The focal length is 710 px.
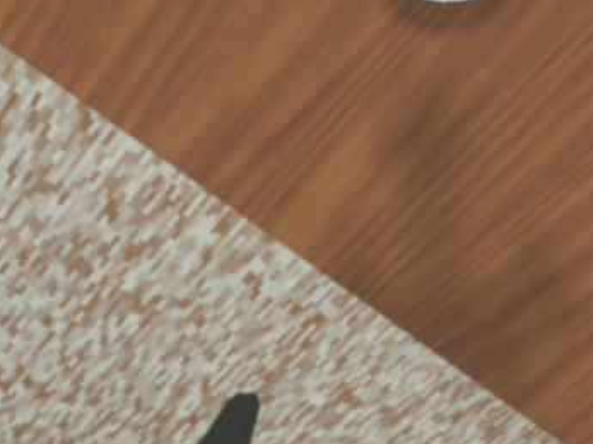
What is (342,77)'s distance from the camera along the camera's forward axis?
340 millimetres

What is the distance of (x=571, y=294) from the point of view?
1.241ft

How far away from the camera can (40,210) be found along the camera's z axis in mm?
1459

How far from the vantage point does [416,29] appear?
323mm

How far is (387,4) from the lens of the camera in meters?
0.320

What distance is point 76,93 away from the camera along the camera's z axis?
0.365m

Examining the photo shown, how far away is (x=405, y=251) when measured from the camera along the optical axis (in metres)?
0.381

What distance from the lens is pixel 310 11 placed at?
327 millimetres

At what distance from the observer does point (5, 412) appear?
1.739 m
